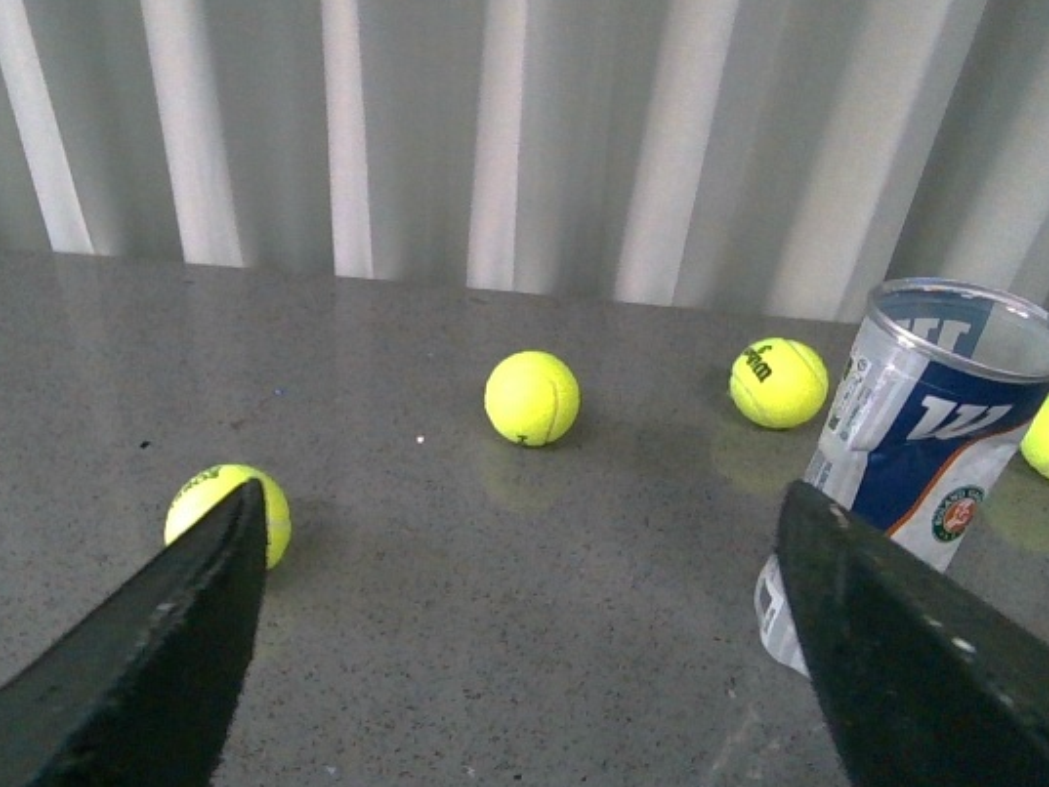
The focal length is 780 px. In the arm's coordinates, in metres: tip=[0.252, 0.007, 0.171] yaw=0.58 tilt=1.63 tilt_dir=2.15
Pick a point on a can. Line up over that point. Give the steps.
Can: at (915, 454)
Where the gripper would land: below the picture
Offset right in the picture ≈ 0.189 m
Offset up in the picture ≈ 0.182 m
Picture right, in the arm's axes = (cos(yaw), sin(yaw)) = (cos(0.58), sin(0.58)) = (0.836, 0.548)
Picture up, in the arm's axes = (-sin(yaw), cos(yaw)) = (-0.548, 0.836)
Move = offset right · picture right + offset up · picture up = 0.189 · (0.836, 0.548) + 0.182 · (-0.548, 0.836) = (0.058, 0.256) m
Target = tip + move = (0.252, 0.007) + (0.058, 0.256) = (0.310, 0.263) m
Distance to move = √(0.058² + 0.256²) = 0.262 m
Lined up to begin with (within 0.02 m)? 0.262 ≥ 0.02, so no
